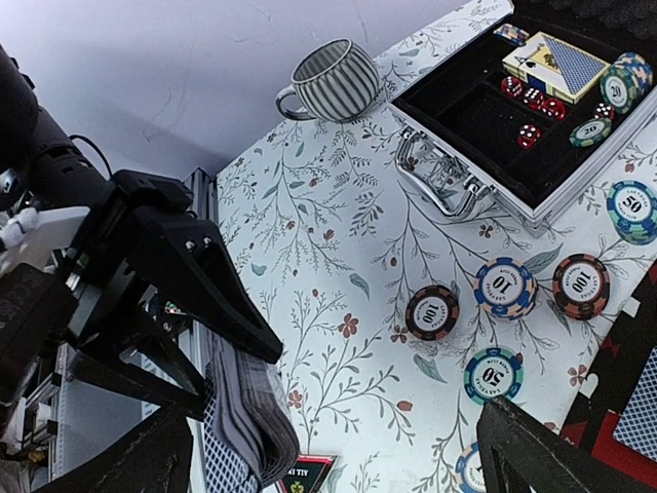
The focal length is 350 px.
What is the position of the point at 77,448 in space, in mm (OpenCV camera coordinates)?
(-437, 351, 424)

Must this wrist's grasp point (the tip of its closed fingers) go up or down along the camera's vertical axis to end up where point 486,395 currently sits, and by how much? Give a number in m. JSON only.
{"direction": "down", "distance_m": 0.044}

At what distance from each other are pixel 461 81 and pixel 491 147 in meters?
0.093

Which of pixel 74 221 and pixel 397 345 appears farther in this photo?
pixel 397 345

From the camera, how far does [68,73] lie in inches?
15.78

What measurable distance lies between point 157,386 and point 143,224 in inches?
2.95

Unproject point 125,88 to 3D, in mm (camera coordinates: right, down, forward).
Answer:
(-325, -248, 454)

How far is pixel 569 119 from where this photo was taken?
23.3cm

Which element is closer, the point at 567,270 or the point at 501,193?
the point at 567,270

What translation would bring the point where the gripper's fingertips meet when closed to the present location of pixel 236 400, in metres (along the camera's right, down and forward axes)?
(-0.040, 0.012, 0.039)

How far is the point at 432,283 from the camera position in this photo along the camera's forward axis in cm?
25.8

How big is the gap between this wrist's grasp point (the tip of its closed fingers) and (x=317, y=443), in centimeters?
18.0

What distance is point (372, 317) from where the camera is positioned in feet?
0.894

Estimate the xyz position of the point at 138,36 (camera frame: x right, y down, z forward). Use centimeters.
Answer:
(-28.6, -31.0, 40.4)

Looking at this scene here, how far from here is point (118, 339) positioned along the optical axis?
138 millimetres

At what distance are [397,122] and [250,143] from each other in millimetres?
306

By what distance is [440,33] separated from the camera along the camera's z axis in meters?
0.409

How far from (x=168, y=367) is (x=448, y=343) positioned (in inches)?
7.04

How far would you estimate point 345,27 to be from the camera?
47.8 centimetres

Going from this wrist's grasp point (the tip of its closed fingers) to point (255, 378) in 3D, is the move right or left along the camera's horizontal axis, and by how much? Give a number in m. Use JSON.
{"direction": "left", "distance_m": 0.033}

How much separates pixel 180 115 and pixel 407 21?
1.324 ft

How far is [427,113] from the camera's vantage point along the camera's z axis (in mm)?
320

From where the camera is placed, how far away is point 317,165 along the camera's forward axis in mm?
404

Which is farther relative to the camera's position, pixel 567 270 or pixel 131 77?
pixel 131 77

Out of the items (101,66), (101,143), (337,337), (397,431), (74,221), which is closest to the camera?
(74,221)

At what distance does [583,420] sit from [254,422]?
0.186m

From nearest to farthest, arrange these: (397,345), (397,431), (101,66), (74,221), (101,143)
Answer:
1. (74,221)
2. (397,431)
3. (397,345)
4. (101,66)
5. (101,143)
